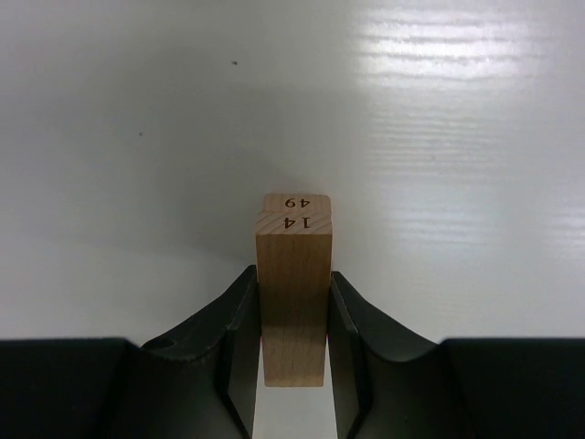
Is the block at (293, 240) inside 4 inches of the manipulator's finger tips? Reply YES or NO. YES
